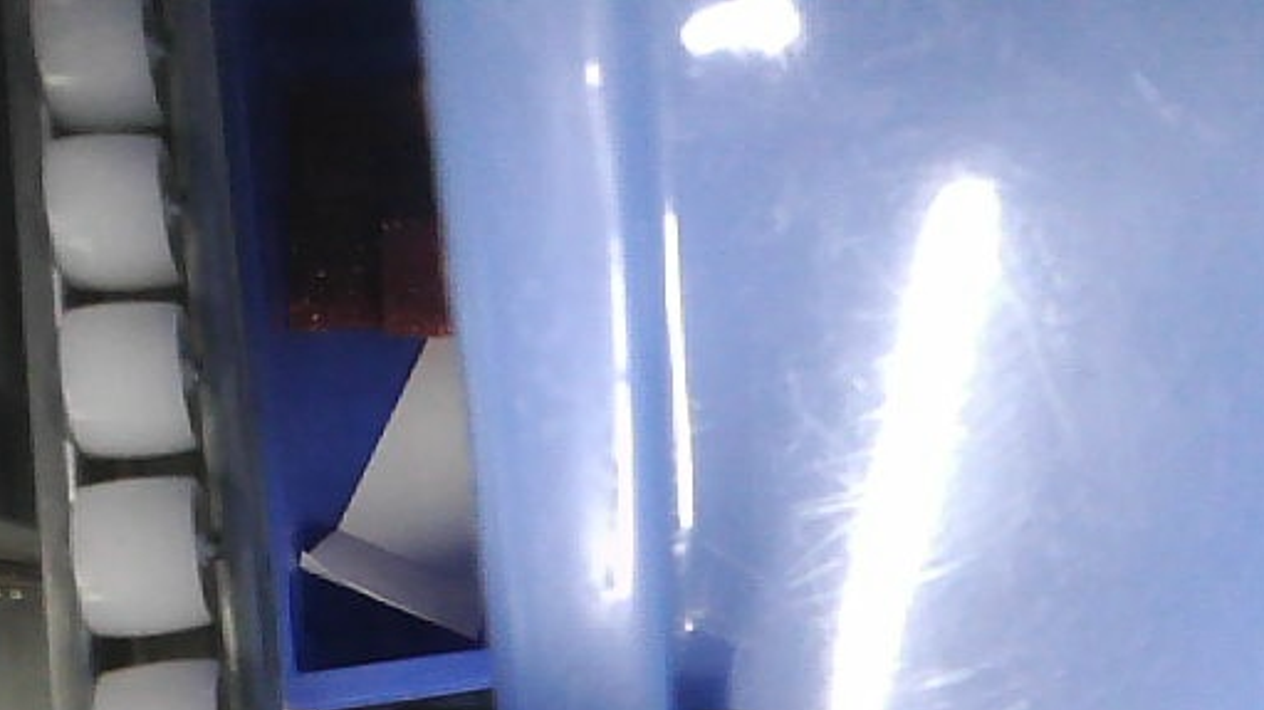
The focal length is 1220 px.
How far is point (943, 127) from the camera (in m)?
0.131
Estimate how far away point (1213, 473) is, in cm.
14.8
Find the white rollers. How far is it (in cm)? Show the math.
Pixel: (127, 545)
Endpoints: (135, 481), (146, 636)
Size in pixels = √((146 − 135)² + (636 − 481)²) = 155 px
Actual size ≈ 3.1 cm
Depth = focal length × actual size ÷ size in pixels = 1220 × 3.1 ÷ 155 = 24.4 cm
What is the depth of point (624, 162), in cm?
8.4
